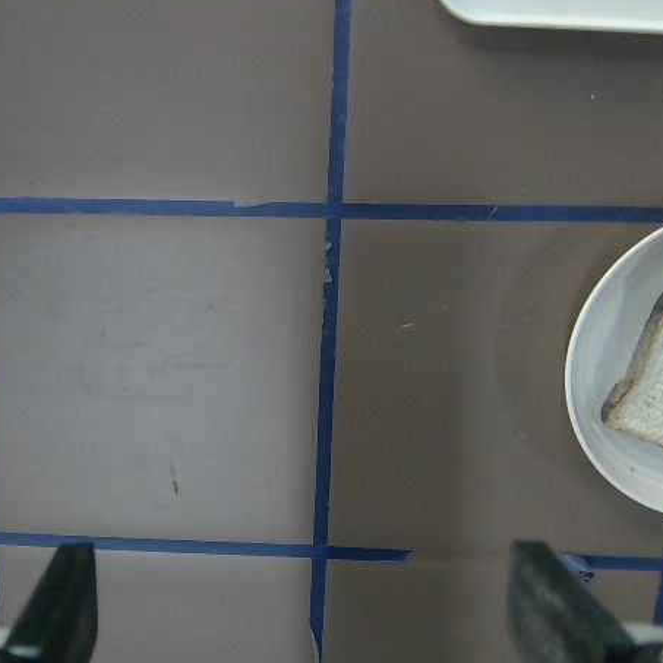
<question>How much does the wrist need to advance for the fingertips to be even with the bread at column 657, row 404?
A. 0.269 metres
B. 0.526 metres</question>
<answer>A</answer>
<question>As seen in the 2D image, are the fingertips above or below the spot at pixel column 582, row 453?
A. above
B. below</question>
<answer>B</answer>
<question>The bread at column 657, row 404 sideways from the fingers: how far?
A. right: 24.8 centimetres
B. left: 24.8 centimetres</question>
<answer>A</answer>
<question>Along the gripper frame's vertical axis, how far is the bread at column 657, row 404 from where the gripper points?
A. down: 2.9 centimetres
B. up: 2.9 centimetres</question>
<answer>A</answer>
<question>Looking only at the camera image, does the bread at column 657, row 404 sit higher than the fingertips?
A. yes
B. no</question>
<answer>A</answer>
